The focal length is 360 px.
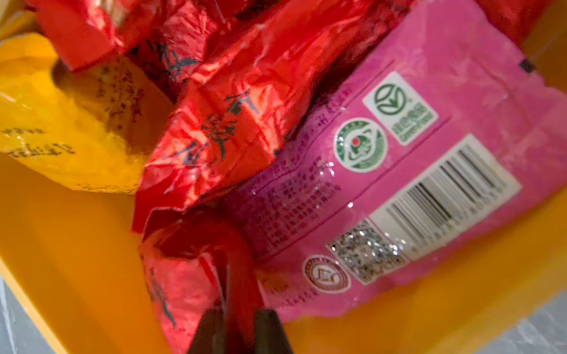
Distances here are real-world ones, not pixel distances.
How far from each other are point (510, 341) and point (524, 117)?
0.099 meters

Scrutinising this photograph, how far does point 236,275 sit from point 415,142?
59 mm

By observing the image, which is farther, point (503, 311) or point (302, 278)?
point (302, 278)

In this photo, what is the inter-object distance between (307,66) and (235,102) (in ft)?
0.071

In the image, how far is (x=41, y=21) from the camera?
0.252 ft

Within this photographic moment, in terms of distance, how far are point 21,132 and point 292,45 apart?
0.267 feet

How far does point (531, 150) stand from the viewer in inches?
3.96

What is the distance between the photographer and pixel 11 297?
8.99 inches

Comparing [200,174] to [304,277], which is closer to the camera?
[200,174]

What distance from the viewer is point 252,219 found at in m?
0.125

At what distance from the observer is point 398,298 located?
0.390 feet

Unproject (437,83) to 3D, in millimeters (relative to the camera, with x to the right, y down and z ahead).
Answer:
(40, -24, 101)

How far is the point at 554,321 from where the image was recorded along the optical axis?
0.159 m

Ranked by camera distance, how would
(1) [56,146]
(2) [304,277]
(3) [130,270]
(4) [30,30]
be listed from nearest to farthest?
(4) [30,30] → (1) [56,146] → (2) [304,277] → (3) [130,270]

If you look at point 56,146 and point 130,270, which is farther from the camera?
point 130,270

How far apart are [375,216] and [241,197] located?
4.3 centimetres

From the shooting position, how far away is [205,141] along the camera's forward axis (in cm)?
9.7

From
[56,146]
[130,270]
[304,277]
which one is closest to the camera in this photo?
[56,146]

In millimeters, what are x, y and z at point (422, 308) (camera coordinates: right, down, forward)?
(36, 32, 110)

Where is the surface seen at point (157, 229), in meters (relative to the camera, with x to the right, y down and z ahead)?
(-0.039, 0.015, 0.110)

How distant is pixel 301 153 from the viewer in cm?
11.4

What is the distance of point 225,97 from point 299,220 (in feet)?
0.143

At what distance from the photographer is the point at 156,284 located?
0.354 feet
